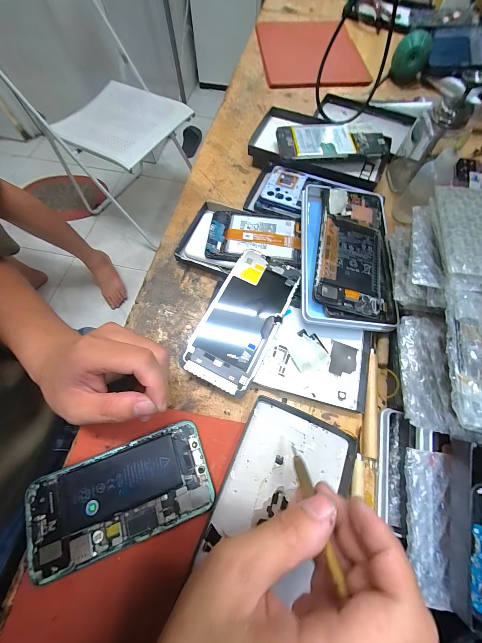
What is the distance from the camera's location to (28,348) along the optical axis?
23.5 centimetres

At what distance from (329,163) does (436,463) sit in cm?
35.6

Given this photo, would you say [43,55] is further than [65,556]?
Yes

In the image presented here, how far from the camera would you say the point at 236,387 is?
0.237 metres

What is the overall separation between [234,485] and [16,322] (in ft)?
0.900

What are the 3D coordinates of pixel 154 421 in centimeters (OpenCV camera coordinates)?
(-8.3, 9.6, 23.5)

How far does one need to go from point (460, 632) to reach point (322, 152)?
1.533ft

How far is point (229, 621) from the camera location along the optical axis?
10.6cm

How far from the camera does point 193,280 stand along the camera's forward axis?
302 mm

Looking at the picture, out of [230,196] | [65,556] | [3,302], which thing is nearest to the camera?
[65,556]

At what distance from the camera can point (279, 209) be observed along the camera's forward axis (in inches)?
12.80

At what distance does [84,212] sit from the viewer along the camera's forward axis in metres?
1.194

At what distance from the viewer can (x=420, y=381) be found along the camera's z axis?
19.5 centimetres

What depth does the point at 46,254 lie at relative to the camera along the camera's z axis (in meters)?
1.075

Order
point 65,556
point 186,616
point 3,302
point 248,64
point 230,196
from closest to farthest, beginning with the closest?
point 186,616, point 65,556, point 3,302, point 230,196, point 248,64

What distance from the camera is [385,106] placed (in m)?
0.377

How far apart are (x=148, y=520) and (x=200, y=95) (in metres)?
2.034

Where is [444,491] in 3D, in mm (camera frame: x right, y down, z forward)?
(146, 122, 176)

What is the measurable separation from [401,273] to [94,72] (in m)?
1.293

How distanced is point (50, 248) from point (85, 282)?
23.6 cm

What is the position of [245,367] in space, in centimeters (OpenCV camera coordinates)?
(0.4, 4.6, 24.4)

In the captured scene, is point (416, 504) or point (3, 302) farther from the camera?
point (3, 302)

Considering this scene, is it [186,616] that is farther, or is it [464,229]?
[464,229]
